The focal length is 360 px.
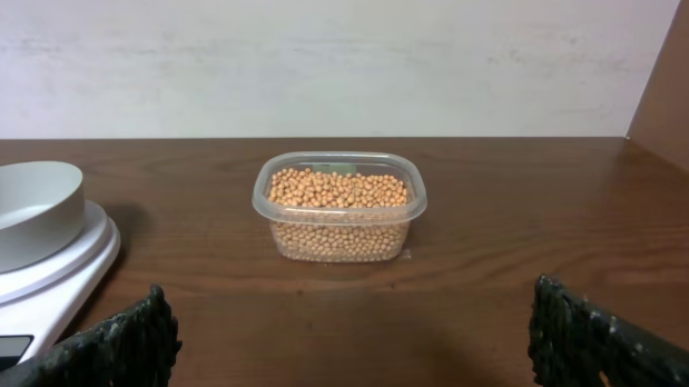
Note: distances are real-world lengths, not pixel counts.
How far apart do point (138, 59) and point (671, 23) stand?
807 mm

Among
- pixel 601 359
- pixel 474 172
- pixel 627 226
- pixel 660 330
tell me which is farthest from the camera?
pixel 474 172

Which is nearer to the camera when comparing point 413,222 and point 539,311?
point 539,311

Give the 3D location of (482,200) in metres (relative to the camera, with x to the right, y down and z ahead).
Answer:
(0.173, 0.009, 0.452)

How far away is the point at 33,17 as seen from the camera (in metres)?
0.49

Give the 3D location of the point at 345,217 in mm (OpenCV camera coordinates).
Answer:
(1, 20, 304)

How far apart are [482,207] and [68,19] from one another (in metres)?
0.61

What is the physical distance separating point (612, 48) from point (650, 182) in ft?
0.73

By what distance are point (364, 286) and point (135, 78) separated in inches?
18.42

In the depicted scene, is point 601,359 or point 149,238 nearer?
point 601,359

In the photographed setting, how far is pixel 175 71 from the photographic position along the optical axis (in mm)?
534

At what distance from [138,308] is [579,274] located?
1.249 feet

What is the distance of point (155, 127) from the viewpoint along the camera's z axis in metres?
0.58

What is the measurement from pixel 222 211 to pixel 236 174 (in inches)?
3.53

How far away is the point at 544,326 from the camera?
0.275 feet

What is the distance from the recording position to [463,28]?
534 millimetres

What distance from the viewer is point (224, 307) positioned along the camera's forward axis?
301 mm

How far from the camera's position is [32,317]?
260mm

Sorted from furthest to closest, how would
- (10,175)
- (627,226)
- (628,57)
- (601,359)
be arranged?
(628,57)
(627,226)
(10,175)
(601,359)

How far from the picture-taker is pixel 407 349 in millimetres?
272

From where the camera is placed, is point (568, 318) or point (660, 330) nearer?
point (568, 318)

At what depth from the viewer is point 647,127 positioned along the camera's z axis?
603 millimetres

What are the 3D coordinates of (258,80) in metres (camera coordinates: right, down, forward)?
(-0.131, -0.172, 0.550)
